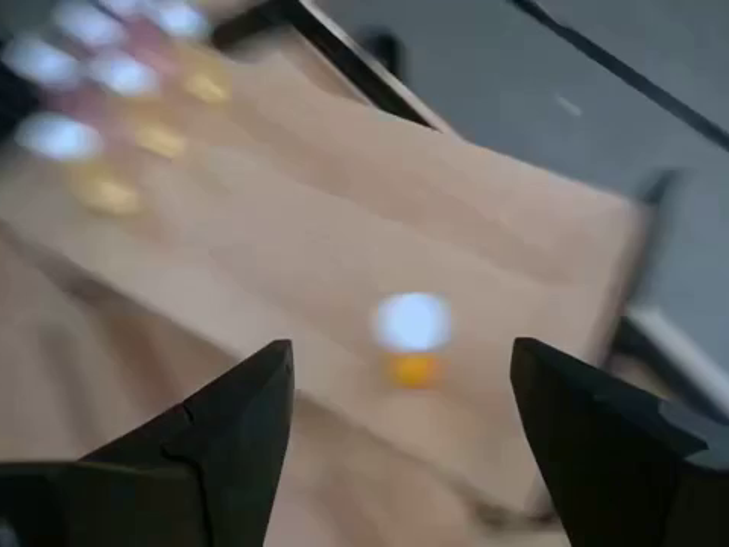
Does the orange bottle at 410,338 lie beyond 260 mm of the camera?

No

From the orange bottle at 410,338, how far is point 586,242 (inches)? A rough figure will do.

6 in

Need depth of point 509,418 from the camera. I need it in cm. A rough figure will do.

24 cm.

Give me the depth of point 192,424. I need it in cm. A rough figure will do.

Estimated at 7 cm.

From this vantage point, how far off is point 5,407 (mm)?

405 mm.

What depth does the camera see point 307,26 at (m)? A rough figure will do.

The depth is 0.61 m.

